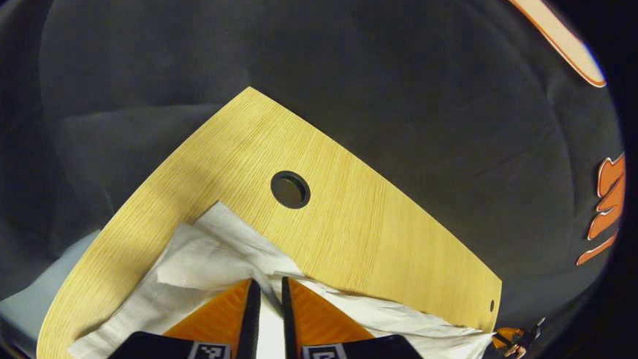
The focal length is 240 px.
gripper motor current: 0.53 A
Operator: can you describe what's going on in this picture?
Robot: a wrist camera looks down at a light wood surface with a crumpled white cloth lying on it. two orange and black gripper fingers reach in from the bottom, right over the cloth. behind the wood there's a big dark sheet of material with some orange shapes on its right side.
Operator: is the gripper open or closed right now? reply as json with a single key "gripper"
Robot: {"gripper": "slightly open"}
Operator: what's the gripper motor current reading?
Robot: the gripper motor current is 0.53 A.
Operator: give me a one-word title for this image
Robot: cloth
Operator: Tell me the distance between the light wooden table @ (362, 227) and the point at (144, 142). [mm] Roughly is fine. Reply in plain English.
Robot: Going straight from the light wooden table @ (362, 227) to the point at (144, 142) covers 396 millimetres.
